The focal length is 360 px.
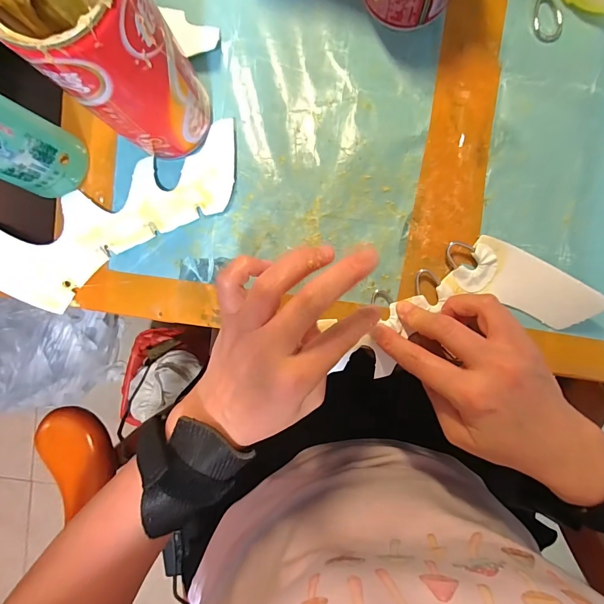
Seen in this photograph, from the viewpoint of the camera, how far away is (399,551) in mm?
225

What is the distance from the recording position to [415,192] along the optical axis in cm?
26.5

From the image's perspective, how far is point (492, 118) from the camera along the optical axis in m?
0.26

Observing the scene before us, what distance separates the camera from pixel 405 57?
26.4 centimetres

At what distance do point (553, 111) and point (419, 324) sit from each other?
0.18m

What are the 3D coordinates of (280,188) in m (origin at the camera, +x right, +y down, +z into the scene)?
(-0.014, -0.082, 0.275)

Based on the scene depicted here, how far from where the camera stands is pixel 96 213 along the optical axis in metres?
0.28

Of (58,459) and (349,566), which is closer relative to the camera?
(349,566)

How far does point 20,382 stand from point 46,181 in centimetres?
91.1

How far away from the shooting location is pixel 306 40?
26.7 cm

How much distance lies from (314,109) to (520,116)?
0.15 meters

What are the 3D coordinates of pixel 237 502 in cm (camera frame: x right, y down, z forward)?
(-6.8, 22.2, 38.9)

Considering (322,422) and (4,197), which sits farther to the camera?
(322,422)

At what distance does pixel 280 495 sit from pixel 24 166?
0.33 m

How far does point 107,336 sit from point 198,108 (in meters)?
0.92

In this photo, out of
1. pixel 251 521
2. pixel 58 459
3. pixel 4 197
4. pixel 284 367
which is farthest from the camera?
pixel 58 459

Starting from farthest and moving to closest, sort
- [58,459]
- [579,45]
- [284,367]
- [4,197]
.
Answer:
[58,459]
[4,197]
[579,45]
[284,367]

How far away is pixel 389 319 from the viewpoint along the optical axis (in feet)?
0.87

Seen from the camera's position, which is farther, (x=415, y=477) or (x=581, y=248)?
(x=415, y=477)

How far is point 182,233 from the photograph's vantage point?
28.1 cm

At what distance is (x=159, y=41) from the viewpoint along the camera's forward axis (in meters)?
0.19

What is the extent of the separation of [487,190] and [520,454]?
0.19m

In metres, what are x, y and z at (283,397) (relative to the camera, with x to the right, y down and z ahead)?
(-0.009, 0.054, 0.197)
